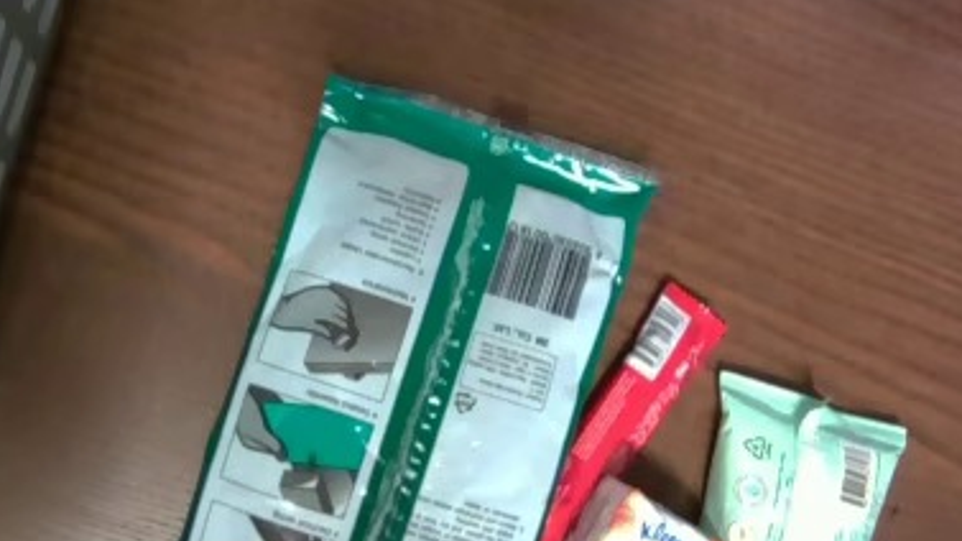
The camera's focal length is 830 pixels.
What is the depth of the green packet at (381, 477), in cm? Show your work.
Actual size ≈ 13.1 cm
Edge pixels: (218, 425), (538, 529)
Apparent size = √((538 - 218)² + (529 - 425)²) = 336 px
Depth = focal length · actual size / apparent size = 830 · 13.1 / 336 = 32.4 cm
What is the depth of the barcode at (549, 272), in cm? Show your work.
Actual size ≈ 3.3 cm
Edge pixels: (502, 258), (582, 283)
Apparent size = √((582 - 502)² + (283 - 258)²) = 84 px
Depth = focal length · actual size / apparent size = 830 · 3.3 / 84 = 32.6 cm
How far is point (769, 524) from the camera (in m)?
0.326
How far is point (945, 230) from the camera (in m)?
0.363
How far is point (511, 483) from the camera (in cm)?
32.4
